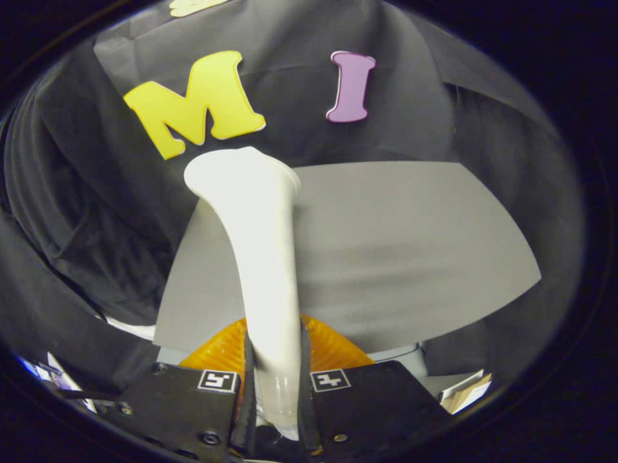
The camera is separated from the spot at pixel column 304, row 246 by 222 mm.
Looking at the spot at pixel column 134, row 268 and the spot at pixel column 404, row 168, what sits nearer the lens is the spot at pixel column 134, row 268.
From the viewpoint of this photo, the spot at pixel column 264, row 346 is 98 mm away.
Between the spot at pixel column 448, row 173 and the spot at pixel column 362, row 114, the distance is 421 mm.
The 3D distance between the spot at pixel column 304, row 246 and the spot at pixel column 134, row 268 comes to 227 mm.
